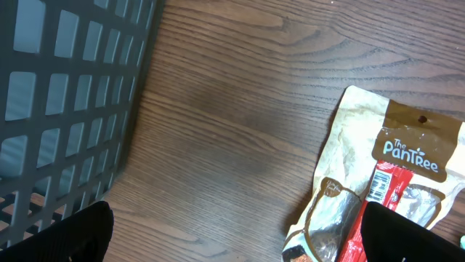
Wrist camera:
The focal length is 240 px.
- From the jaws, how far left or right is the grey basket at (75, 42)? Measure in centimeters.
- left by 9.3 centimeters
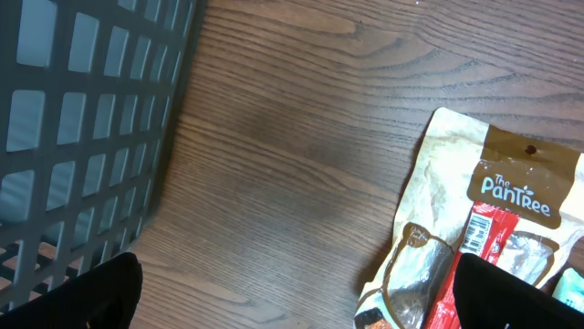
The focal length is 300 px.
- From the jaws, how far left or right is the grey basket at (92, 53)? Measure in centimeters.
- left by 9.3 centimeters
